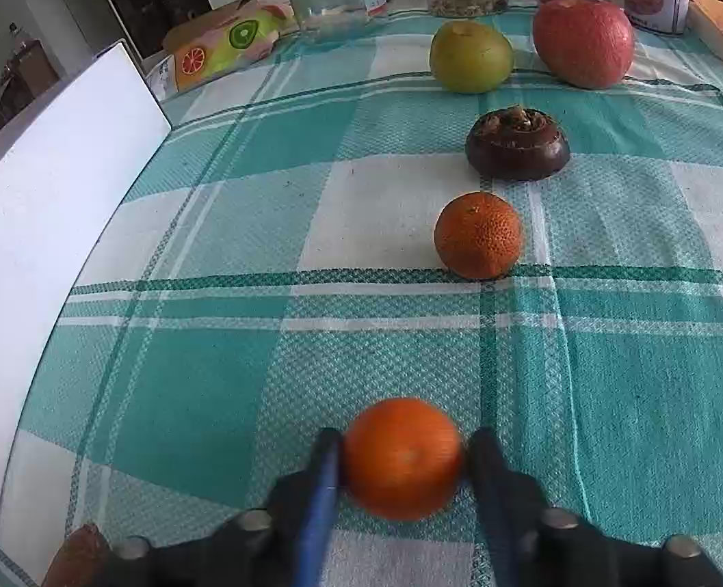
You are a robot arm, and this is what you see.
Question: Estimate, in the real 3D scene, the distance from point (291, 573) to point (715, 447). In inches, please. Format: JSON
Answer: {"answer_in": 5.1}

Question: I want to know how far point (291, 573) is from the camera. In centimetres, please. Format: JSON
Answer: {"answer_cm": 6.4}

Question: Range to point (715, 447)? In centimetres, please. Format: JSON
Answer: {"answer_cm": 9.3}

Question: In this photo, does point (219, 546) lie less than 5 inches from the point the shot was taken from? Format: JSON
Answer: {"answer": true}

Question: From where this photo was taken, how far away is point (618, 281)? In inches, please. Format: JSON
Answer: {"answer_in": 5.4}

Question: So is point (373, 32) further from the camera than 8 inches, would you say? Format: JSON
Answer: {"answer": true}

